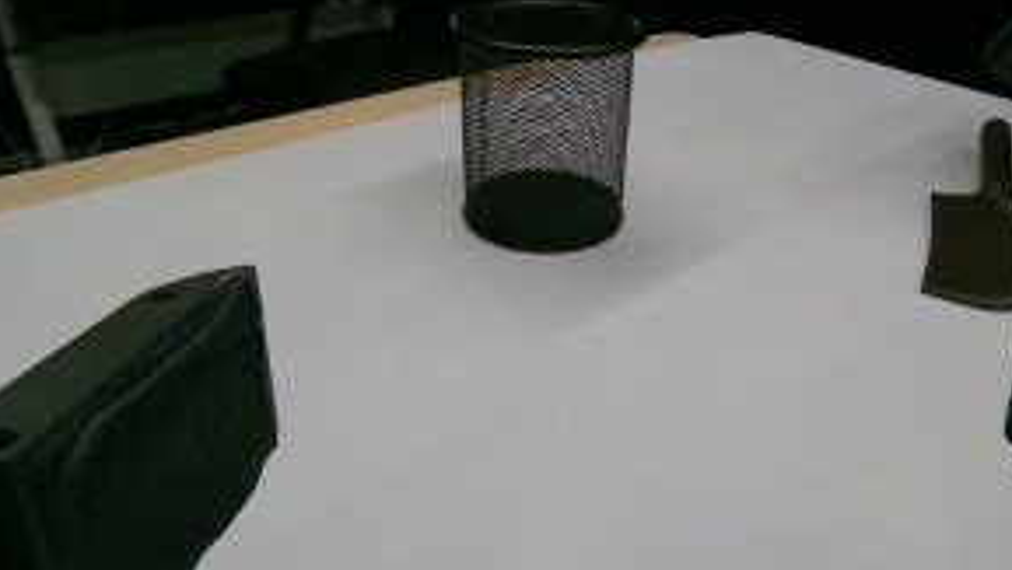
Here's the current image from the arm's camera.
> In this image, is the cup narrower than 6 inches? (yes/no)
yes
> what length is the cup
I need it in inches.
Probably 4.9 inches.
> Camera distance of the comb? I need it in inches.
About 15.5 inches from the camera.
